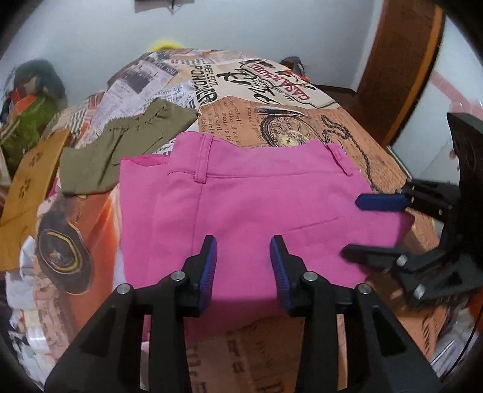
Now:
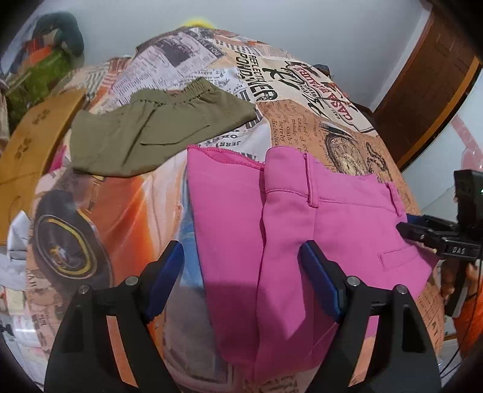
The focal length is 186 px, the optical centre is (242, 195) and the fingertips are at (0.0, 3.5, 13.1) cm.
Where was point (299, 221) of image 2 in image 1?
[182, 197]
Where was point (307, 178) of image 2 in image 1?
[198, 156]
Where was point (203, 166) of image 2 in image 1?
[131, 172]
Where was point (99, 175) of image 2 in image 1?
[82, 195]
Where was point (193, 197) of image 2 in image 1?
[122, 198]
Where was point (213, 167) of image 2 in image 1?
[140, 170]
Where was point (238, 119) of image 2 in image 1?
[182, 126]
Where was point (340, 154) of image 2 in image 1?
[280, 132]
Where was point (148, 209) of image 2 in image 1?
[114, 211]
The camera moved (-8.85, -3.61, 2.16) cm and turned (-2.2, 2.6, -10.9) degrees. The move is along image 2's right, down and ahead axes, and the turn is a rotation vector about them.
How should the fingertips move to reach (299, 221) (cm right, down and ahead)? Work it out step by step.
In image 1: (182, 197)
Lens distortion: small
With the camera's turn undone = (182, 197) rotated by (2.2, -2.6, 10.9) degrees = (174, 177)
Parallax in x = 174 − 299 = -125 px
Pixels from centre = 174 − 242 = -68 px
Depth = (focal length × move right − pixels from centre × move ahead) ÷ parallax = (186 × (-8.85) − (-68) × 2.16) ÷ (-125) = (-1646.1 − (-146.88)) ÷ (-125) = -1499.22 ÷ (-125) = 12.0 cm
Right of the camera ≈ 3.8 cm
Down from the camera ≈ 1.8 cm
Offset = (right, down, depth) − fingertips = (3.8, 1.8, 12.0) − (0.0, 3.5, 13.1) = (3.8, -1.7, -1.1) cm
Between the fingers? no
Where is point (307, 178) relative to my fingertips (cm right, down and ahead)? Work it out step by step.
In image 1: (198, 156)
Lens distortion: small
With the camera's turn undone = (198, 156) rotated by (2.2, -2.6, 10.9) degrees = (198, 139)
Parallax in x = 198 − 307 = -109 px
Pixels from centre = 198 − 242 = -44 px
Depth = (focal length × move right − pixels from centre × move ahead) ÷ parallax = (186 × (-8.85) − (-44) × 2.16) ÷ (-109) = (-1646.1 − (-95.04)) ÷ (-109) = -1551.06 ÷ (-109) = 14.2 cm
Right of the camera ≈ 5.3 cm
Down from the camera ≈ -1.3 cm
Offset = (right, down, depth) − fingertips = (5.3, -1.3, 14.2) − (0.0, 3.5, 13.1) = (5.3, -4.8, 1.1) cm
Between the fingers? no
